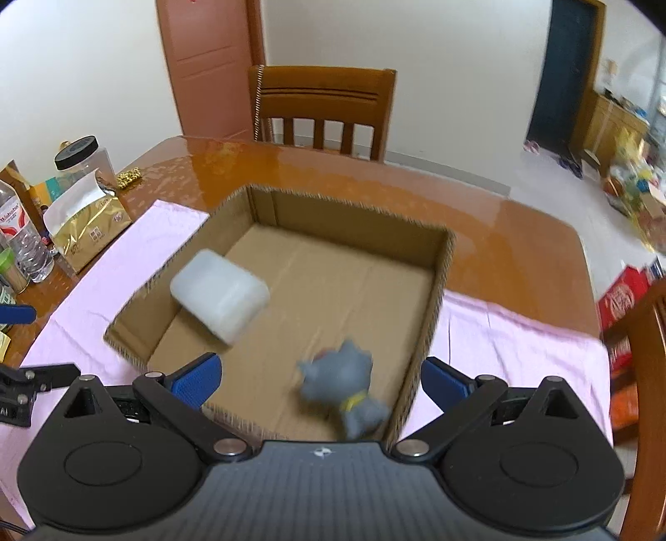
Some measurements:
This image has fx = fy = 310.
> the depth at the point at (475, 359)?
282 mm
> the depth at the container at pixel (221, 296)?
269 mm
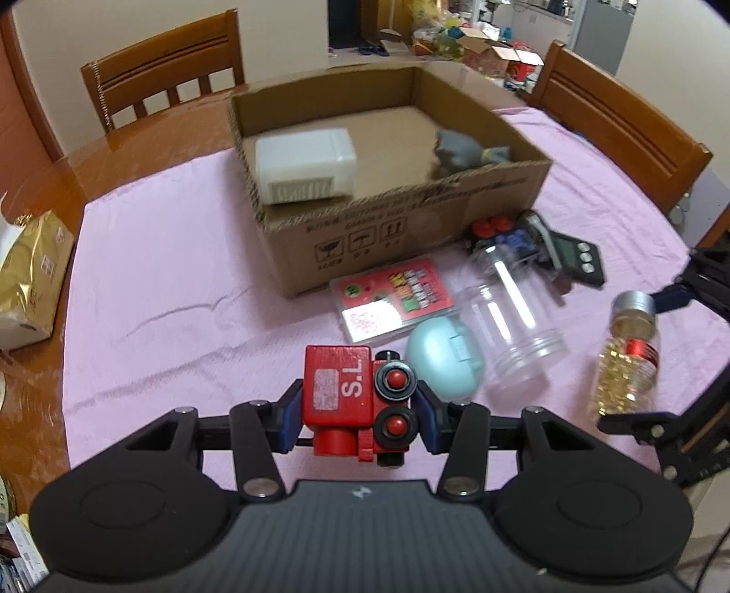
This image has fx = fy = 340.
> the depth at the red wooden toy train engine at pixel (356, 402)?
133 mm
> the depth at the open brown cardboard box at pixel (411, 237)?
255 mm
